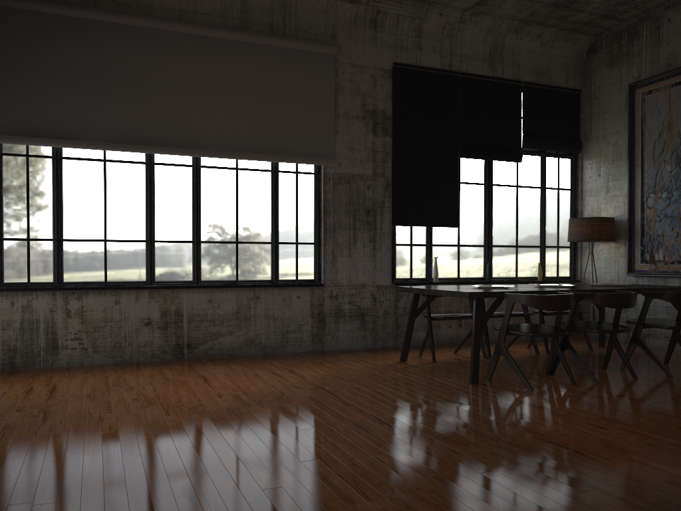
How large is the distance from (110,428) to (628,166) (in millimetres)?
8618

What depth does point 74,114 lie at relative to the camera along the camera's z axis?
290 inches

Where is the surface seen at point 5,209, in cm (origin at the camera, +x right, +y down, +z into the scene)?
(-410, -80, 721)

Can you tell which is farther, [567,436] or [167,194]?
[167,194]

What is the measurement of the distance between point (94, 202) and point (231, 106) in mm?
2229

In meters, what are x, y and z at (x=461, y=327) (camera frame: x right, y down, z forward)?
(1.99, 0.87, 9.68)

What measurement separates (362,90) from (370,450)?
20.5ft

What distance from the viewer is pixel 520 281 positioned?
10.1m

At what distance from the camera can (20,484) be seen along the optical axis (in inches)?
138

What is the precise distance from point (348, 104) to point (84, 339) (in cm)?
495

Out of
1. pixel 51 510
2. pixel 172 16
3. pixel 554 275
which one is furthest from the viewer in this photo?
pixel 554 275

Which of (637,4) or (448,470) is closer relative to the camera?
(448,470)

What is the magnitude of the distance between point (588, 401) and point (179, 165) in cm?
579

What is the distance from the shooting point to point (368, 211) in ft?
29.5

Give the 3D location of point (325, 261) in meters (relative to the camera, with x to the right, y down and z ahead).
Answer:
(-0.22, -0.19, 8.74)

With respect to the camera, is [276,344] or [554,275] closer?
[276,344]

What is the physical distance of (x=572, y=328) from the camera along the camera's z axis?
6730 millimetres

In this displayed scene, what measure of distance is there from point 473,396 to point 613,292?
8.61 feet

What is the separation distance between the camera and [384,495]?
11.0ft

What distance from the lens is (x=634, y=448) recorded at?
4.18 metres

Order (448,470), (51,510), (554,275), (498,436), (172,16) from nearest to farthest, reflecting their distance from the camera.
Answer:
1. (51,510)
2. (448,470)
3. (498,436)
4. (172,16)
5. (554,275)

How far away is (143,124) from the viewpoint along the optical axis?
7688 millimetres

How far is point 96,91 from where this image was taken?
7457 mm
